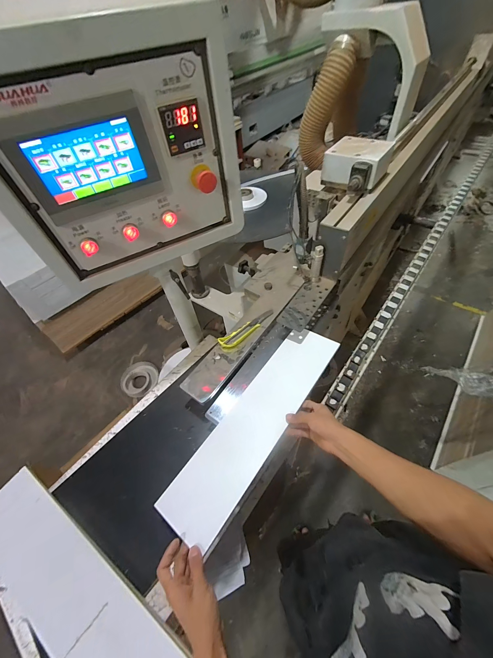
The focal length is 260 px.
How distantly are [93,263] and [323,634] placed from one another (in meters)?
0.667

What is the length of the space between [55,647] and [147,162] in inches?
36.03

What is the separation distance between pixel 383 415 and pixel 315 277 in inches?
41.78

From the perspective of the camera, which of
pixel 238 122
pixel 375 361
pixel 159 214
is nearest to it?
pixel 159 214

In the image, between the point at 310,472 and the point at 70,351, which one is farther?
the point at 70,351

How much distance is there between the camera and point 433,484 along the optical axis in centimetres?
37.9

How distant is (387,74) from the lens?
1.475 metres

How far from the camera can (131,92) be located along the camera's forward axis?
1.236 ft

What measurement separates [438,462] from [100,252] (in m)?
1.503

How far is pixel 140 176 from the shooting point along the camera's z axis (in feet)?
1.496

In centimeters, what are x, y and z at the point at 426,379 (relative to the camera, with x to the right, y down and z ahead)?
(106.0, 29.8, 151.9)

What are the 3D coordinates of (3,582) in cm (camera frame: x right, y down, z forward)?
(-51.6, 53.9, 54.9)

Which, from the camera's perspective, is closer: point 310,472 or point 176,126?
point 176,126

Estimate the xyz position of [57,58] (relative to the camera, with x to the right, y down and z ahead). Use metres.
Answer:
(-0.237, -0.338, 0.323)

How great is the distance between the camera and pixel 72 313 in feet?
5.667

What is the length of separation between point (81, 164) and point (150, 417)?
0.606m

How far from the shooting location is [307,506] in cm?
121.4

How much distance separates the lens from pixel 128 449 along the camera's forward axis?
0.690 metres

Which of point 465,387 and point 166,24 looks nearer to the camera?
point 166,24

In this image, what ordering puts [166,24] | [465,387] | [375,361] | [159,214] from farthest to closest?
[375,361] → [465,387] → [159,214] → [166,24]

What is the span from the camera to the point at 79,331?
5.917 feet

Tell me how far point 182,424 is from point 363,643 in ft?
1.789

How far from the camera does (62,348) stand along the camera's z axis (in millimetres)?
1779
